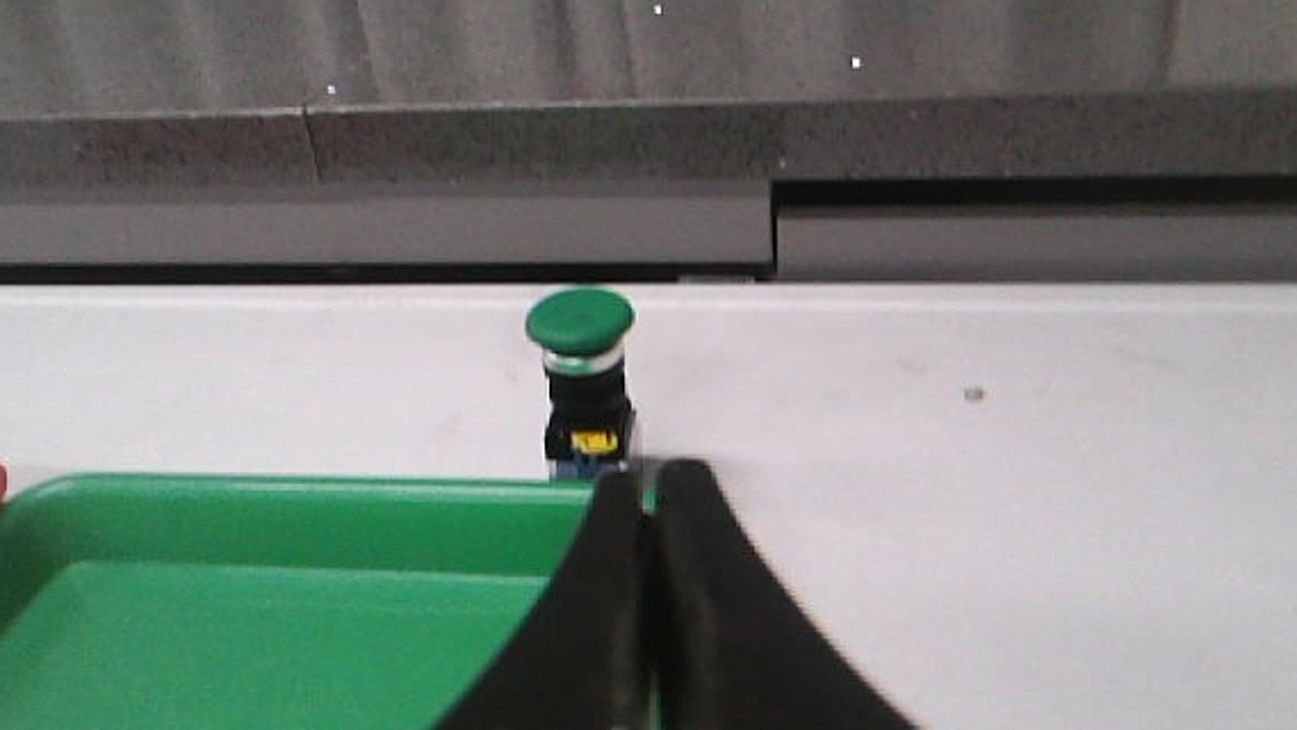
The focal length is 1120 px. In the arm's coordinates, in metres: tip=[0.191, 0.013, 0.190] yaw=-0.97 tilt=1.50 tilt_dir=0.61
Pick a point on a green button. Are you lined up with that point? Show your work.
Green button: pixel (586, 318)
Where the gripper would land if lowered vertically: below the picture
Offset right in the picture ≈ -0.032 m
Offset up in the picture ≈ 0.252 m
Picture right, in the arm's axes = (cos(yaw), sin(yaw)) = (cos(-0.97), sin(-0.97)) = (0.565, -0.825)
Picture up, in the arm's axes = (-sin(yaw), cos(yaw)) = (0.825, 0.565)
Move = offset right × picture right + offset up × picture up = -0.032 × (0.565, -0.825) + 0.252 × (0.825, 0.565) = (0.190, 0.169) m
Target = tip + move = (0.191, 0.013) + (0.190, 0.169) = (0.381, 0.182) m
Distance to move = √(0.190² + 0.169²) = 0.254 m
Lined up (within 0.02 m)? 0.254 ≥ 0.02, so no
